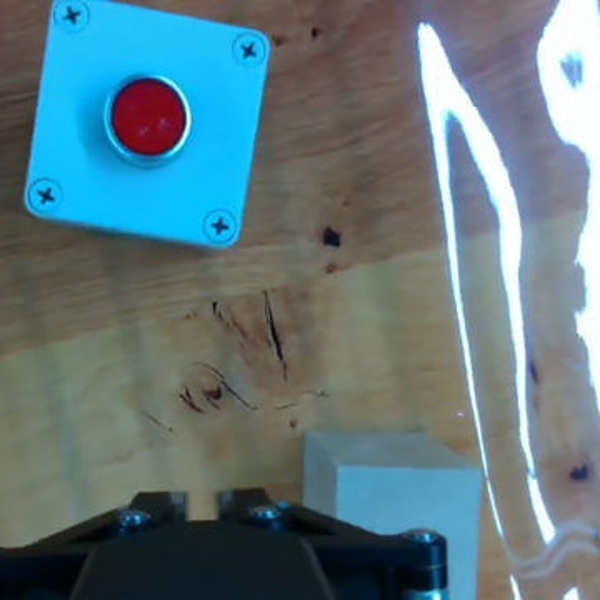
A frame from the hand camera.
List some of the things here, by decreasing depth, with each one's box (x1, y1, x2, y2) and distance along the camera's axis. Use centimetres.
gray cube: [303, 432, 483, 600], 29.5 cm
white box with red button: [25, 0, 270, 248], 24.1 cm

